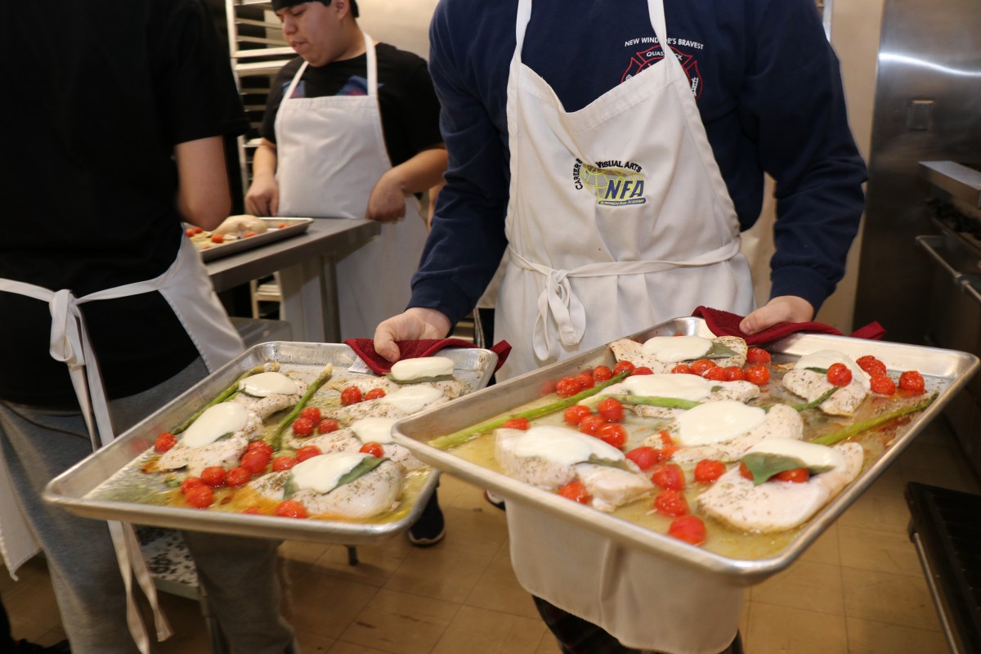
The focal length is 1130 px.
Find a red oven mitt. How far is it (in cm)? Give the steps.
Pixel: (776, 330)
Endpoints: (693, 315), (884, 334)
Span in the image = sqrt((884 - 693)^2 + (334 - 315)^2) = 192 px
Physical span: about 27.4 cm
Depth = focal length * physical span / span in the image = 1130 * 27.4 / 192 = 161.3 cm
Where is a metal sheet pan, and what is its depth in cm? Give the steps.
Pixel: (133, 447)
Endpoints: (47, 498), (486, 380)
Span in the image = sqrt((486 - 47)^2 + (498 - 380)^2) = 455 px
Physical span: about 54.8 cm
Depth = focal length * physical span / span in the image = 1130 * 54.8 / 455 = 136.1 cm
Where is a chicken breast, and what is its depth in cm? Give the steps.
Pixel: (778, 496)
Endpoints: (703, 512), (860, 468)
Span in the image = sqrt((860 - 703)^2 + (512 - 468)^2) = 163 px
Physical span: about 17.0 cm
Depth = focal length * physical span / span in the image = 1130 * 17.0 / 163 = 117.9 cm
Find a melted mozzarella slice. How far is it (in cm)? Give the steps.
Pixel: (563, 446)
Endpoints: (518, 441), (622, 452)
Span in the image = sqrt((622 - 518)^2 + (452 - 441)^2) = 105 px
Physical span: about 11.8 cm
Depth = focal length * physical span / span in the image = 1130 * 11.8 / 105 = 127.0 cm
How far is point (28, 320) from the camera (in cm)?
173.0
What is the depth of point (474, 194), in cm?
193.4
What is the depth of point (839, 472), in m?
1.208
